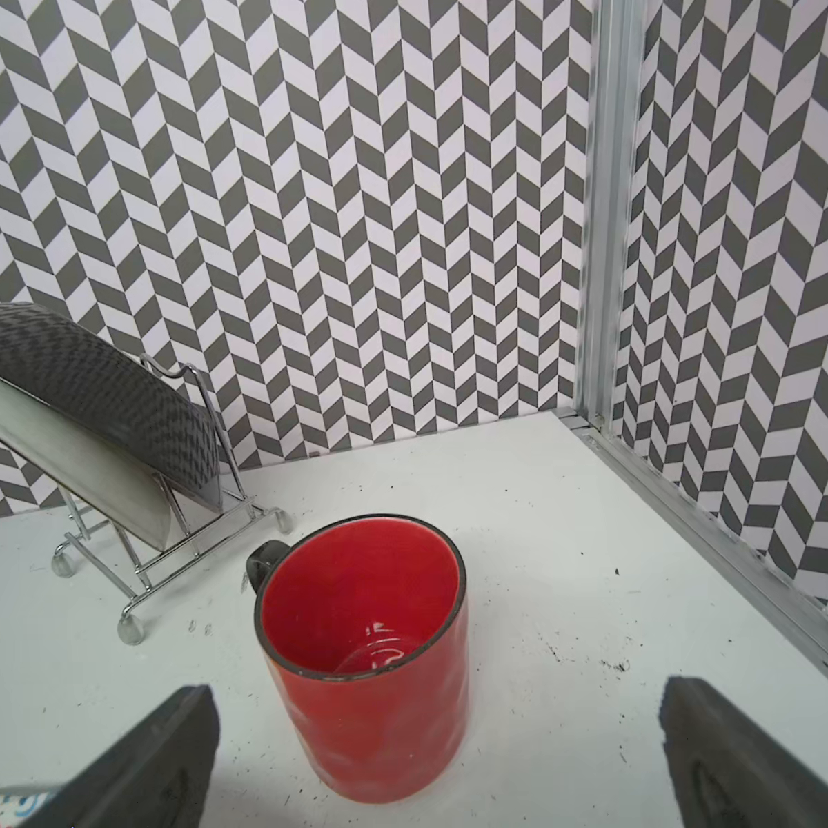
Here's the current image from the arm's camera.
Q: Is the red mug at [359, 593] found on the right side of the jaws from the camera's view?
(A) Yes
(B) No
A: B
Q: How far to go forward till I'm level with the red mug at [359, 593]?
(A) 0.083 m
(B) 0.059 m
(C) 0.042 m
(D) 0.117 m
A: D
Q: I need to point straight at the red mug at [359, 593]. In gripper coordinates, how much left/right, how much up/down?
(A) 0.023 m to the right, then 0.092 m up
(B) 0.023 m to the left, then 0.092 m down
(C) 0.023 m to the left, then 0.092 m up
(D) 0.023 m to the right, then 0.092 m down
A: B
